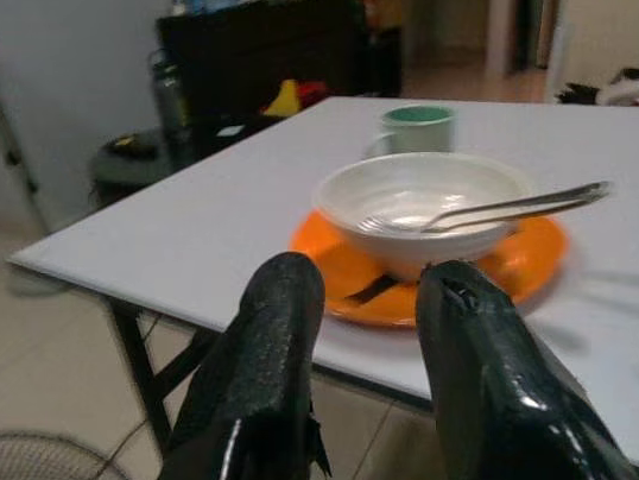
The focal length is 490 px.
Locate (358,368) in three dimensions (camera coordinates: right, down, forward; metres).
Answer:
(0.026, 0.086, 0.326)

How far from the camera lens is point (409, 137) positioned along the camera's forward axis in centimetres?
51.6

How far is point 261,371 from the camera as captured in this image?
6.4cm

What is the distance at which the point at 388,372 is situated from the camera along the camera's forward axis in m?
0.320

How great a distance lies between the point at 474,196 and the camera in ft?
1.359

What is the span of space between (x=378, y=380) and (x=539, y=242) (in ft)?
0.653

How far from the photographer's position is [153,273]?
18.63 inches

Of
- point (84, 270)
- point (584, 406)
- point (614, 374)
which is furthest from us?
point (84, 270)

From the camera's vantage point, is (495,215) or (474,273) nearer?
(474,273)

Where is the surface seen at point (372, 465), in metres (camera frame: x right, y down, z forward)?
(0.108, 0.461, 0.997)

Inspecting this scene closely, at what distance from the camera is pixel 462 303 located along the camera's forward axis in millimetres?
77

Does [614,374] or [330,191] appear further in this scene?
[330,191]

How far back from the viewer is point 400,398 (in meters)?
0.307

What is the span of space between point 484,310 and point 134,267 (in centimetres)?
46.4

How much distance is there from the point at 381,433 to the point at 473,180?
2.611ft

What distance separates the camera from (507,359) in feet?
0.210

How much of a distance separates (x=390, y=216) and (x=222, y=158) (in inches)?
15.56

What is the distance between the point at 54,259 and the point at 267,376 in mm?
533

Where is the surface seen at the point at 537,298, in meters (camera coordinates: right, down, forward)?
(0.169, 0.046, 0.376)

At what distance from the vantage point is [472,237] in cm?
33.4

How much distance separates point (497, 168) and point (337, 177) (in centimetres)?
13.3

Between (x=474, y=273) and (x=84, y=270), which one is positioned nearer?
(x=474, y=273)

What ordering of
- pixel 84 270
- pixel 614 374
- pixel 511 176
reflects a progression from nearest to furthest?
pixel 614 374 < pixel 511 176 < pixel 84 270
